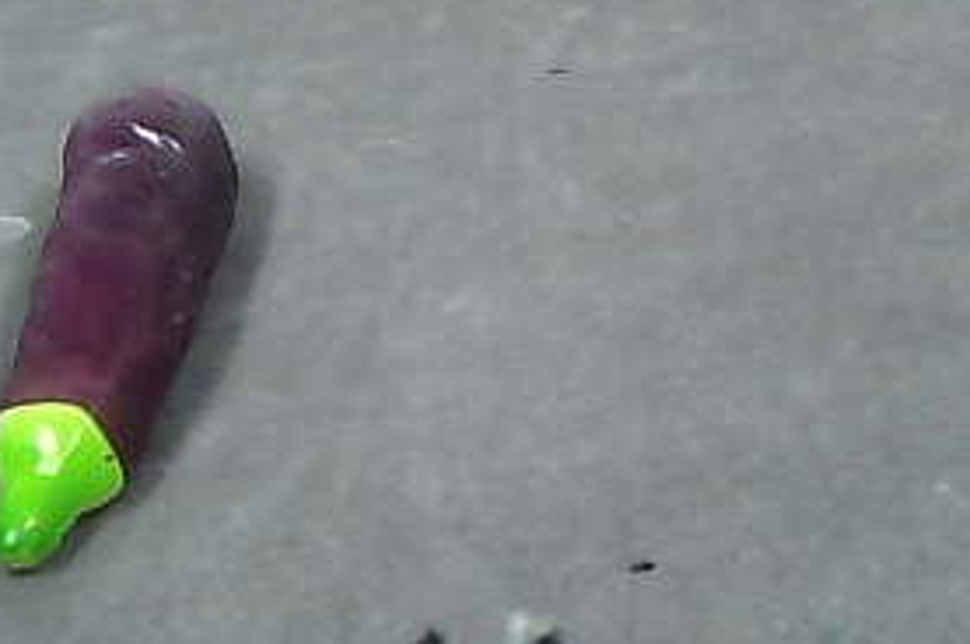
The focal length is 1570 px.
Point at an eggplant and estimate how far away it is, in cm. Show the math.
Position in the image: (148, 173)
Edge pixels: (25, 311), (184, 353)
Size in the image = √((184 - 25)² + (353 - 311)²) = 164 px
Physical size ≈ 3.6 cm
Distance = focal length × physical size / size in the image = 1570 × 3.6 / 164 = 34.5 cm
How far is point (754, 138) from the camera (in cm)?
46.6
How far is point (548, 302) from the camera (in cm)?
39.8
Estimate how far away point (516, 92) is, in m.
0.503
